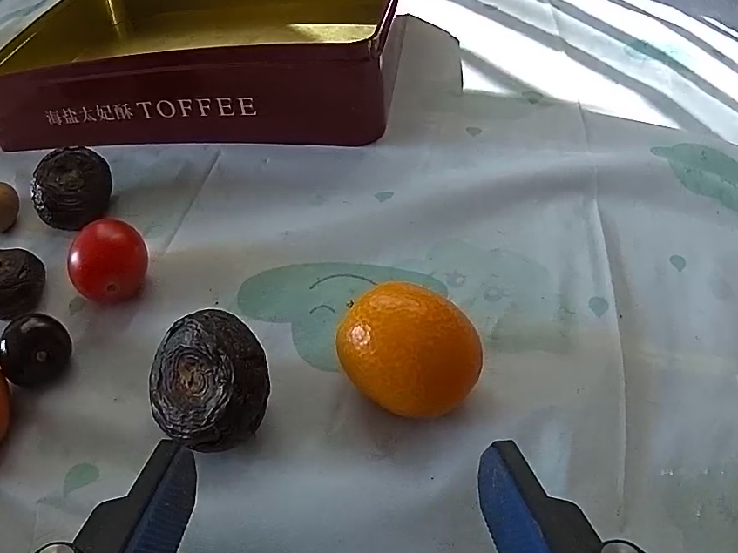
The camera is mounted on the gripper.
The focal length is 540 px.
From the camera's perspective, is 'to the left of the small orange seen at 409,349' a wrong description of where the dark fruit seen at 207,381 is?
no
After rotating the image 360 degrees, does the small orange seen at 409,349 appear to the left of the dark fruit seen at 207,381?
no
